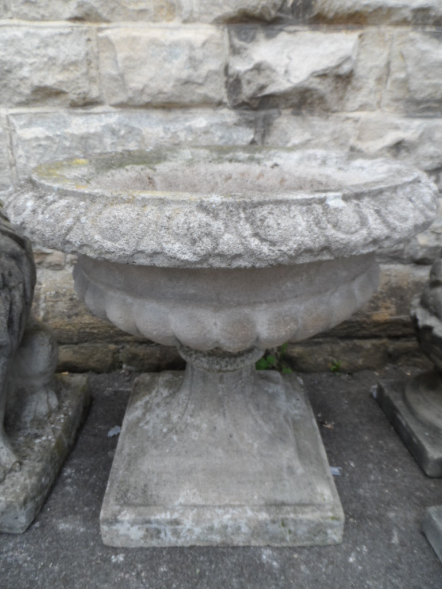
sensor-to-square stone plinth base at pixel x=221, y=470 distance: 1.1 metres
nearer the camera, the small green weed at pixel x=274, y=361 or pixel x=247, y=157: pixel x=247, y=157
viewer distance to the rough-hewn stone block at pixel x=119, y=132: 1.4 metres
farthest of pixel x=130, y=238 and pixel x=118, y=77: pixel x=118, y=77
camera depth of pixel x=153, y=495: 1.1 metres
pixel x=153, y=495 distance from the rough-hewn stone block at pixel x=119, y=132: 0.7 metres
